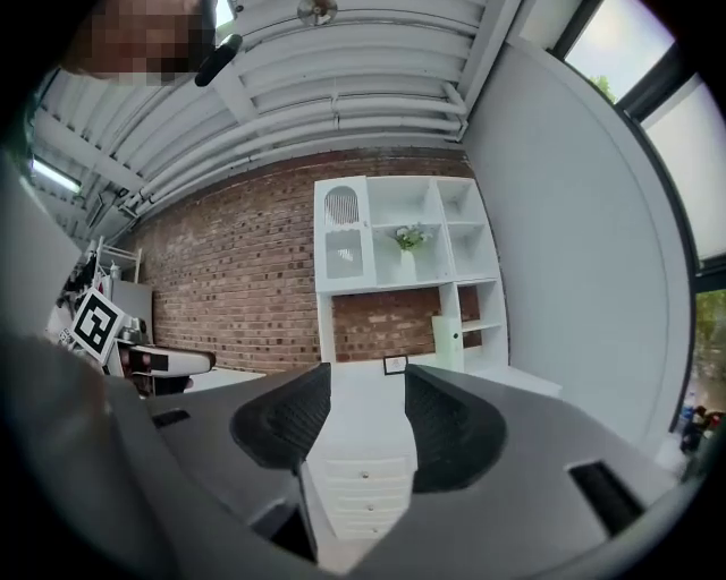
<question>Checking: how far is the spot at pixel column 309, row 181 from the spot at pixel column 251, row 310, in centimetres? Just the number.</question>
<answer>118.2</answer>
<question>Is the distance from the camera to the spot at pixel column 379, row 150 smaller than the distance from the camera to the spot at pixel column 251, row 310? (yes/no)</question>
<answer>no</answer>
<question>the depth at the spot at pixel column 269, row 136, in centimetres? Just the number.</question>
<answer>108.1</answer>
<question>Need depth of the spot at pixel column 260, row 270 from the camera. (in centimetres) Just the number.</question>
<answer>122.3</answer>
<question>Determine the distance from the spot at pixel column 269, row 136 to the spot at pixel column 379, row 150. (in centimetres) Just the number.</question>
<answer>99.7</answer>
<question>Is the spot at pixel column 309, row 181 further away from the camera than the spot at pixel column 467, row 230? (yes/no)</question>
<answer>yes</answer>
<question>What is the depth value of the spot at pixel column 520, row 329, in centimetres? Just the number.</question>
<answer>97.5</answer>
